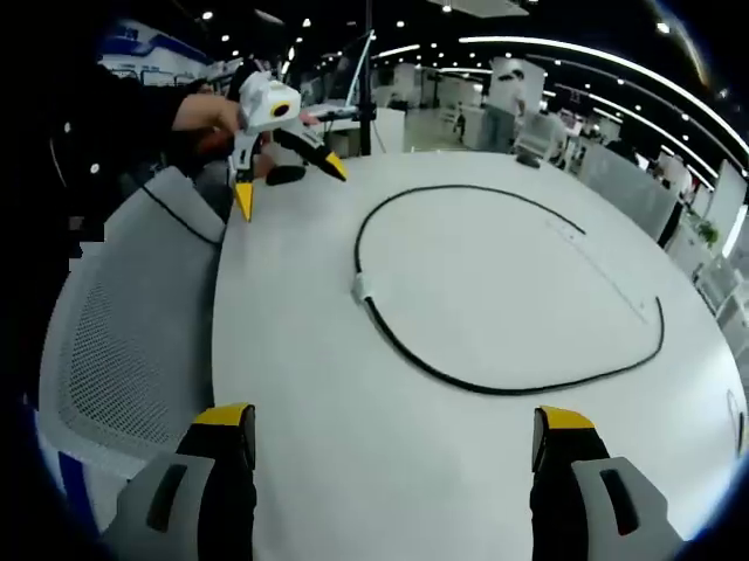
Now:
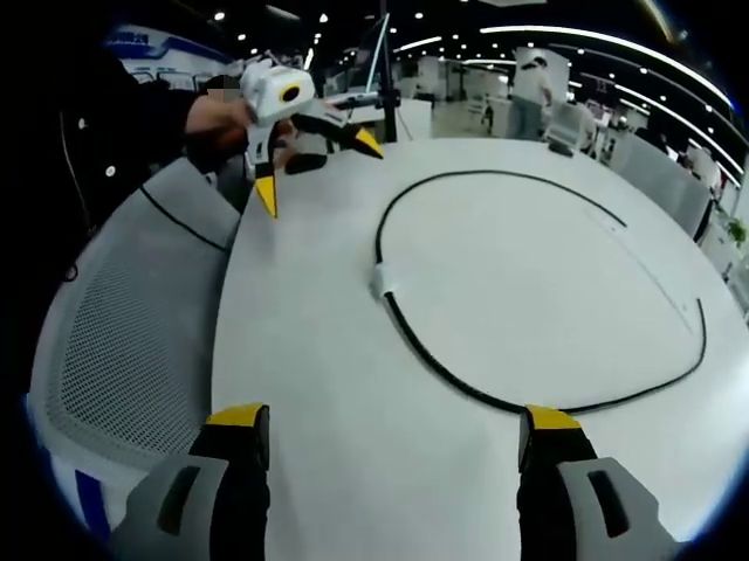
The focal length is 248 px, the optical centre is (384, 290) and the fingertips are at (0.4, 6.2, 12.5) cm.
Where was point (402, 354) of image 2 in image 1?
[383, 352]
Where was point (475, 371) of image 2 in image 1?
[448, 362]
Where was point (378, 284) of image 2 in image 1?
[358, 290]
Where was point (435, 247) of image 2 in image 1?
[409, 256]
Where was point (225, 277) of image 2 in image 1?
[217, 276]
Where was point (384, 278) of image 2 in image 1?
[364, 285]
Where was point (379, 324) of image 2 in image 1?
[361, 326]
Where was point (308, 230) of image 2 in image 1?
[289, 239]
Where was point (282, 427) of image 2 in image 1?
[269, 422]
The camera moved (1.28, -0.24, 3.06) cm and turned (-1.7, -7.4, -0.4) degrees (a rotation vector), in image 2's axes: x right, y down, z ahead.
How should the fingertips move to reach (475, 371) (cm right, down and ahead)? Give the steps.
In image 1: (448, 362)
Lens distortion: too large to triangulate
Depth ~ 17.0 cm
Right of the camera ~ 6.9 cm
Down from the camera ~ 6.1 cm
From the fingertips = (right, down, depth) - fingertips = (6.9, 6.1, 17.0) - (0.4, 6.2, 12.5) = (6.5, -0.1, 4.5) cm
Is that point where the fingertips would close? no
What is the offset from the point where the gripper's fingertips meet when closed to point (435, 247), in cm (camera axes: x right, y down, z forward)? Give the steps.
In image 1: (409, 256)
Lens distortion: small
With the camera's turn undone = (409, 256) rotated by (1.7, 7.4, 0.4) degrees = (442, 248)
Parallax in x = 442 - 435 = 7 px, too small to triangulate
Depth ~ 26.9 cm
Right of the camera ~ 5.8 cm
Down from the camera ~ -4.8 cm
From the fingertips = (right, down, depth) - fingertips = (5.8, -4.8, 26.9) - (0.4, 6.2, 12.5) = (5.4, -11.0, 14.4) cm
Is that point where the fingertips would close? no
